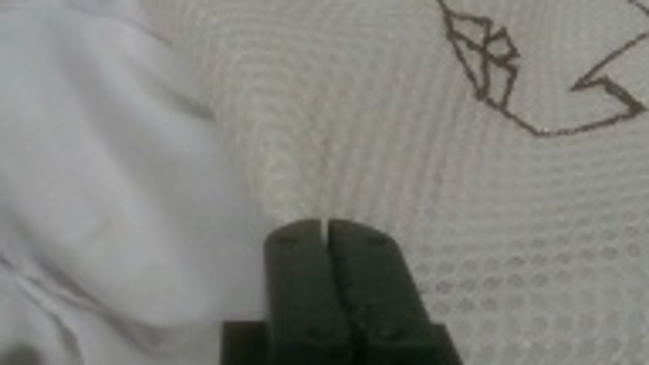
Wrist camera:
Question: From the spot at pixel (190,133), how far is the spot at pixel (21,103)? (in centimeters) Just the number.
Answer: 5.5

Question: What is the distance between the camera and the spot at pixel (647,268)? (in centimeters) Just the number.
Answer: 17.2

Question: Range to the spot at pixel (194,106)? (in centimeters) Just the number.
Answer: 19.2

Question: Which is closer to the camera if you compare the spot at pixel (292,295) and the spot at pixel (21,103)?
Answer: spot at pixel (292,295)

